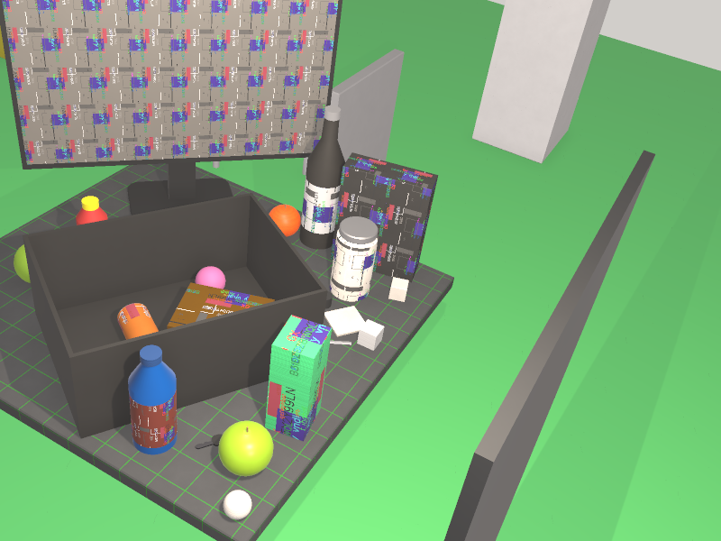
> I'd like the distance from the camera to the monitor at (168, 86).
A: 3.2 m
B: 1.5 m
B
> depth check: point (240, 516) beyond the bottle at (323, 185)?
A: Yes
B: No
B
> Tell me how far into the scene the tile at (344, 320) sits, measured from the camera.
A: 3.1 m
B: 1.4 m
B
> For this image, determine the depth of the box at (388, 209).
A: 0.5 m
B: 0.8 m
C: 2.7 m
D: 1.5 m
D
> What's the distance from my viewpoint to point (50, 98)?
A: 1.4 m
B: 2.5 m
C: 0.8 m
D: 4.4 m
A
> I want to know how far point (360, 123) is from the camera.
A: 2.9 m
B: 9.0 m
C: 1.7 m
D: 5.1 m
A
> 0.67 m: is point (168, 59) farther than that from the camera?
A: Yes
B: No
A
